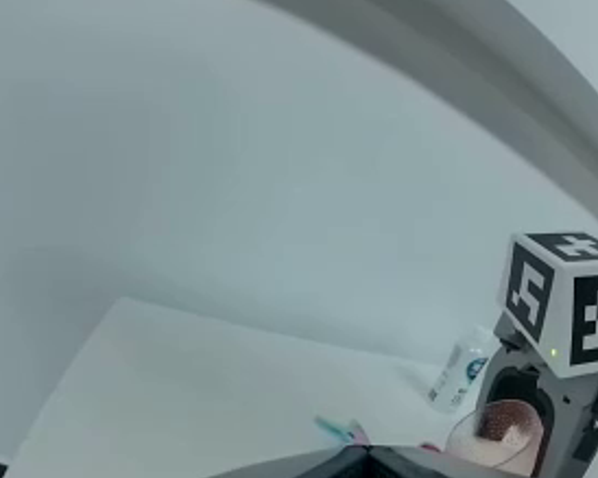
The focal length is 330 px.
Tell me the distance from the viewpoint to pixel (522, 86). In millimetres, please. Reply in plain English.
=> From the lens, pixel (522, 86) is about 634 mm away.
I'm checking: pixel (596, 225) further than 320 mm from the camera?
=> Yes.
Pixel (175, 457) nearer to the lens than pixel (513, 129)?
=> Yes.
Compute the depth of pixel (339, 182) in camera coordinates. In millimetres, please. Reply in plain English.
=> Looking through the camera, pixel (339, 182) is about 638 mm away.
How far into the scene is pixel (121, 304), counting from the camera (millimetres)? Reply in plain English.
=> The camera is separated from pixel (121, 304) by 554 mm.
